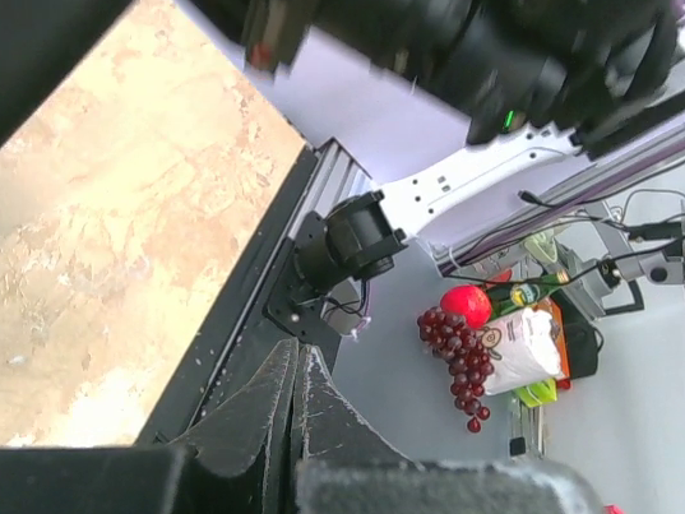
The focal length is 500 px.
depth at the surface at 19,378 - 348 millimeters
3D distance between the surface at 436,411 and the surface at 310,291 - 271 millimeters
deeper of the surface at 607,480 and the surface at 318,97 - the surface at 607,480
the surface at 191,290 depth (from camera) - 496 millimeters
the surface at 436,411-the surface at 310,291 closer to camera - the surface at 310,291
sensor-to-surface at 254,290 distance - 559 millimeters
